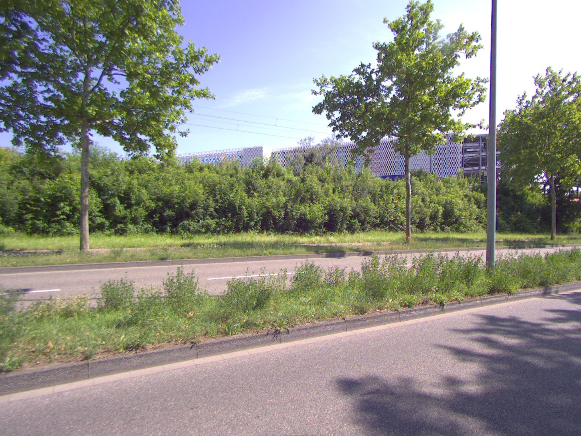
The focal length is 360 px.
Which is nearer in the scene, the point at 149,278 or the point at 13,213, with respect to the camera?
the point at 149,278

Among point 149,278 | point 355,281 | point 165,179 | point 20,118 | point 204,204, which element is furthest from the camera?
point 165,179

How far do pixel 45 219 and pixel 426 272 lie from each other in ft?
71.8

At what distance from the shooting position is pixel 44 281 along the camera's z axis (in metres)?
8.16

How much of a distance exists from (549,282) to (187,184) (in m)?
22.0

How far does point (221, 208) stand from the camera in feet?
86.1

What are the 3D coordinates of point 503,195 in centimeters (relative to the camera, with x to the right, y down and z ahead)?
(2852, -286, 4681)

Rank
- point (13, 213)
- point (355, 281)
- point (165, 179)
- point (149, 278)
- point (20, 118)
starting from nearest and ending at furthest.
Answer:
point (355, 281), point (149, 278), point (20, 118), point (13, 213), point (165, 179)

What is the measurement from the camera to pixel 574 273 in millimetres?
8320

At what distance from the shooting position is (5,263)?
31.7ft

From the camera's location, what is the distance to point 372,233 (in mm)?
27067

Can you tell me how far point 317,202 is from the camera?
92.6ft

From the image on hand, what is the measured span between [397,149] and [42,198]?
2001cm

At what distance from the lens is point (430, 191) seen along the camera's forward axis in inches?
1551

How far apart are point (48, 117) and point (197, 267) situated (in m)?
8.87

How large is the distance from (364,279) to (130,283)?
5079mm

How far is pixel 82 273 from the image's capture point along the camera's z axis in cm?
910

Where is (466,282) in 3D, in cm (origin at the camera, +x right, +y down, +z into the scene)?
(342, 121, 682)

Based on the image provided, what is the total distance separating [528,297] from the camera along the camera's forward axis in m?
6.69

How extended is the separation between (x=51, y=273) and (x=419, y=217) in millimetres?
31841

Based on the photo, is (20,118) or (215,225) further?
(215,225)

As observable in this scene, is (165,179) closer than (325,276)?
No

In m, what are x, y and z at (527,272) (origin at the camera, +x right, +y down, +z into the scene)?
(5.14, 1.14, 7.54)
